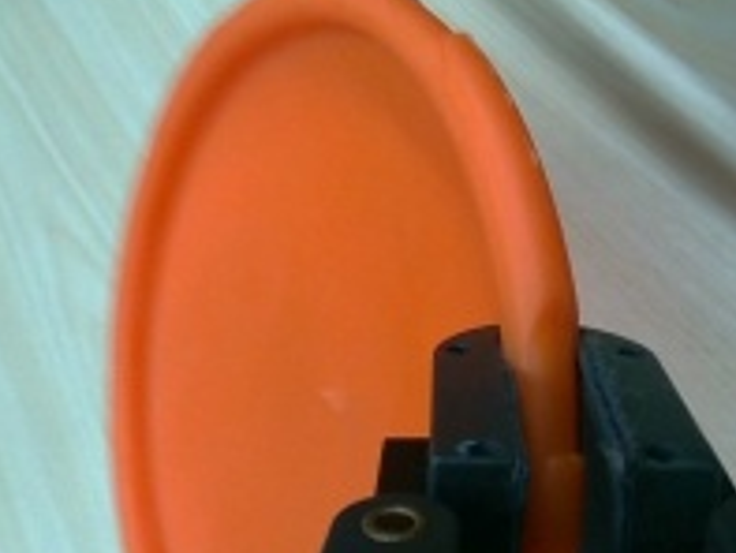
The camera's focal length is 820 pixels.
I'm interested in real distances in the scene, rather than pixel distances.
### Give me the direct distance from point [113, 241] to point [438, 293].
13.3 cm.

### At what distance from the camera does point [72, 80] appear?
27.7 cm.

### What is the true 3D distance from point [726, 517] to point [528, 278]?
3.7 cm.

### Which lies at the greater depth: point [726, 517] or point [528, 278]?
Point [528, 278].

